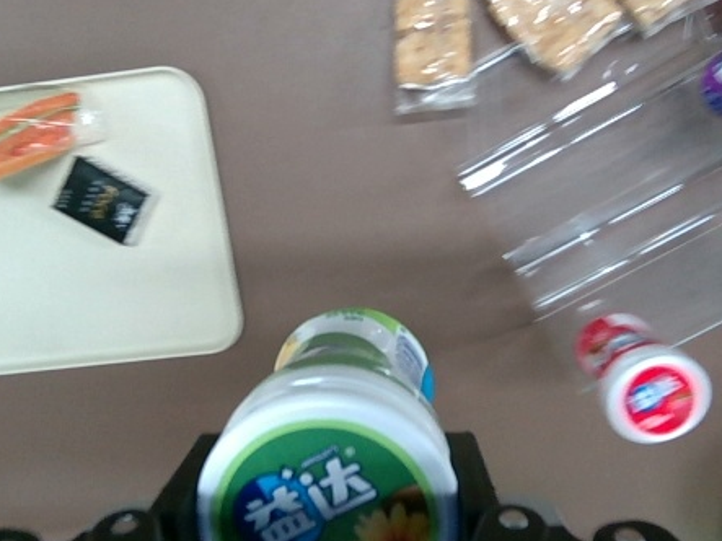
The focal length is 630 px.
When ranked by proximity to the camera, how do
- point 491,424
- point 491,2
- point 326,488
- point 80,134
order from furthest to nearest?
1. point 491,424
2. point 80,134
3. point 491,2
4. point 326,488

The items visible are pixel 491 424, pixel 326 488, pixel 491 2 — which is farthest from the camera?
pixel 491 424

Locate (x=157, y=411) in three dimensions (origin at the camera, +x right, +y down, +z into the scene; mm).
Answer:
(-202, 140, 638)

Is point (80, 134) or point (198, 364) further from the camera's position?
point (198, 364)

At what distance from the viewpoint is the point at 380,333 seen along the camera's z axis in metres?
0.189

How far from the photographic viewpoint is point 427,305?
594 millimetres

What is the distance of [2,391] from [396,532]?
2.081ft

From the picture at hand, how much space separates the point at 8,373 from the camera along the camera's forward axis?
634 mm

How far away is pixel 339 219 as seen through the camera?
0.577 m

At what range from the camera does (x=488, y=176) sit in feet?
1.832

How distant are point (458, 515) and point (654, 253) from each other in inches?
20.25

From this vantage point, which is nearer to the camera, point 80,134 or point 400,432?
point 400,432

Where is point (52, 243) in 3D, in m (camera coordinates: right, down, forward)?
(-0.289, -0.026, 0.595)

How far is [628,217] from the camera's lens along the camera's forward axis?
0.561m

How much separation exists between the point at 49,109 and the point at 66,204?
82 mm

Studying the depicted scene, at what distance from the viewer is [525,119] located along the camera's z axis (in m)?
0.543

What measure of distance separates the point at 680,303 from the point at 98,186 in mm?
539

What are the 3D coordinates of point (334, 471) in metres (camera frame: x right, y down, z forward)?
(-0.005, 0.039, 0.125)

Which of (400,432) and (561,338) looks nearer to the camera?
(400,432)

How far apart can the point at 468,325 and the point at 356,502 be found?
0.482 meters

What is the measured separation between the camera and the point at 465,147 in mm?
553

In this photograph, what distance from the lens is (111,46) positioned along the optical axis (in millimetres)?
548

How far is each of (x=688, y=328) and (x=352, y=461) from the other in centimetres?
55.7
